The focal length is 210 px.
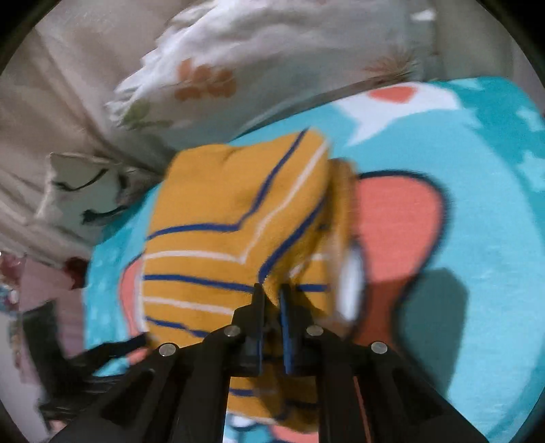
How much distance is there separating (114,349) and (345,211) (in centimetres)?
29.0

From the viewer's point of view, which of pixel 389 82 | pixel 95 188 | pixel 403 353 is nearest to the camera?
pixel 403 353

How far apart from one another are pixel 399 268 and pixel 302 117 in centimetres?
21.2

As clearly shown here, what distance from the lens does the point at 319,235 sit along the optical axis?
0.152 m

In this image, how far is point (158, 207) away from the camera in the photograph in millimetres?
218

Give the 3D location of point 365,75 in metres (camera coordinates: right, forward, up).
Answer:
(0.116, 0.176, 0.190)

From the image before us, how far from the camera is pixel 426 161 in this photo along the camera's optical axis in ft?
0.449

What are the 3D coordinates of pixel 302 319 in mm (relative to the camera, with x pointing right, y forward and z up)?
(16, 90, -39)

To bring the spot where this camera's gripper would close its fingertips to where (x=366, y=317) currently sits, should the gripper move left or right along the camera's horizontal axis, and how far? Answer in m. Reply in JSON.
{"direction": "right", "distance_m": 0.071}

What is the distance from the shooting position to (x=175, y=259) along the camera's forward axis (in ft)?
0.581

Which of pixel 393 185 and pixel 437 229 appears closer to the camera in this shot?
pixel 437 229

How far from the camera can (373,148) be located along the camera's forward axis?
17.3 centimetres

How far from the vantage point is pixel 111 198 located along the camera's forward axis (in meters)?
0.376

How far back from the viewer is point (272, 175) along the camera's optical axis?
0.163m

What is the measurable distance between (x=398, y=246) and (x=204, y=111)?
0.272 meters

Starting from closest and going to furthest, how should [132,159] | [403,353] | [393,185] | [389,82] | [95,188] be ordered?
[403,353]
[393,185]
[389,82]
[95,188]
[132,159]

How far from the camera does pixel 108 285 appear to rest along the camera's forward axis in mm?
399

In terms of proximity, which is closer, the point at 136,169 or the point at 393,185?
the point at 393,185

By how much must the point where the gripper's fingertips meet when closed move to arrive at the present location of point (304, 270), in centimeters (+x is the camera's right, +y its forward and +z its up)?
(2.5, 1.9, 1.0)

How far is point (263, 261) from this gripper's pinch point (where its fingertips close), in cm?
2.3

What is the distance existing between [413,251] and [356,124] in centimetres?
14.6

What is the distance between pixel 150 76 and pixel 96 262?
0.616 m

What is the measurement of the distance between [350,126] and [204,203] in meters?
0.173

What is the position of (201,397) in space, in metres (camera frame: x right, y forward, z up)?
(-0.020, 0.046, -0.049)

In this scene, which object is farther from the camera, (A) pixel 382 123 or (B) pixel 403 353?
(A) pixel 382 123

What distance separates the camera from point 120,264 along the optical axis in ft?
1.266

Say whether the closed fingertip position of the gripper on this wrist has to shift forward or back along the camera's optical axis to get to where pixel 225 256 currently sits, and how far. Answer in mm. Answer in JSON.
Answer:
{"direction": "forward", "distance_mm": 30}
